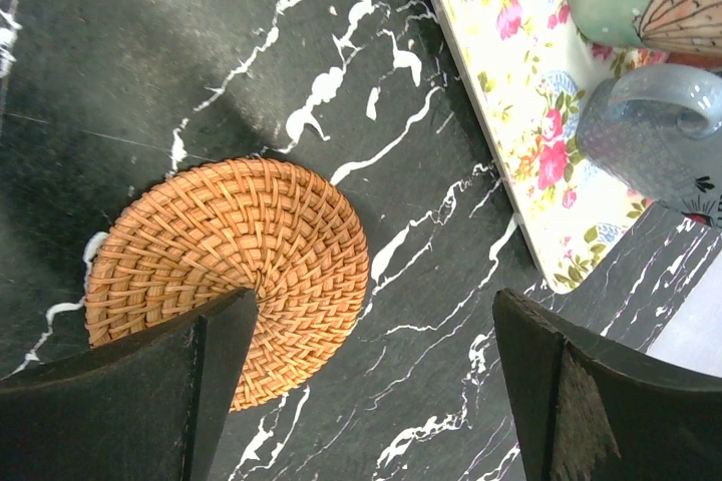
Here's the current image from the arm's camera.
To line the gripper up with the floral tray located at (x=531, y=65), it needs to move 7.0 centimeters to the right.
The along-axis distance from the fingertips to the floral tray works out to 10.0 centimeters.
